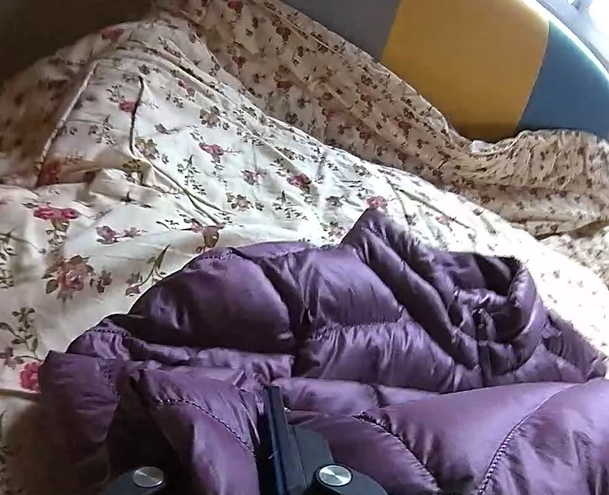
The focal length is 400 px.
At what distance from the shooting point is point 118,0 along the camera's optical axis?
86.7cm

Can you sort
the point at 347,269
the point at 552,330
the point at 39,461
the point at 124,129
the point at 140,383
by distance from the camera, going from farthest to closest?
the point at 124,129
the point at 552,330
the point at 347,269
the point at 39,461
the point at 140,383

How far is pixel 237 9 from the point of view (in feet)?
2.077

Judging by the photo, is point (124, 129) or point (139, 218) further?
point (124, 129)

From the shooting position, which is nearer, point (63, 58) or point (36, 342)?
point (36, 342)

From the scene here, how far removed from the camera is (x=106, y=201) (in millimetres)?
262

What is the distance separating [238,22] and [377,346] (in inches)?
25.90

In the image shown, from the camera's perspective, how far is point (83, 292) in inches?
6.87

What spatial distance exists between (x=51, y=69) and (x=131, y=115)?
0.648 ft

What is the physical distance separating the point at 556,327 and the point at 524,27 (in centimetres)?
76.9

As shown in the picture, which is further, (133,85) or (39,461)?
(133,85)

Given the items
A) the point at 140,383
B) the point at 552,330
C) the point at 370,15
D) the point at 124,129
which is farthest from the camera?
the point at 370,15

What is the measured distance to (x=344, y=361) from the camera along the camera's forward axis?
17.5cm

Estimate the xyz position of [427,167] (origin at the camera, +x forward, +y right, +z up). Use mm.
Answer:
(803, 259, 171)

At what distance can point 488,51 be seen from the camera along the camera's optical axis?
0.734 m

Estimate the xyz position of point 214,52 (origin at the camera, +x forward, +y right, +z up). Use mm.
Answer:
(653, -148, 357)

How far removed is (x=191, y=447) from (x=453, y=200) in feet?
1.875

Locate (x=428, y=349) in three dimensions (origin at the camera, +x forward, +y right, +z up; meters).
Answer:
(0.221, 0.074, -0.057)

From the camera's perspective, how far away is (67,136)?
0.303 m

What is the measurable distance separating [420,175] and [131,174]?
63.9 centimetres

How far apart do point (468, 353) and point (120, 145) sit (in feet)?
1.042

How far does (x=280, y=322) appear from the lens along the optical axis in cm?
17.7

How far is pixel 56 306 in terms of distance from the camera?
0.163 metres
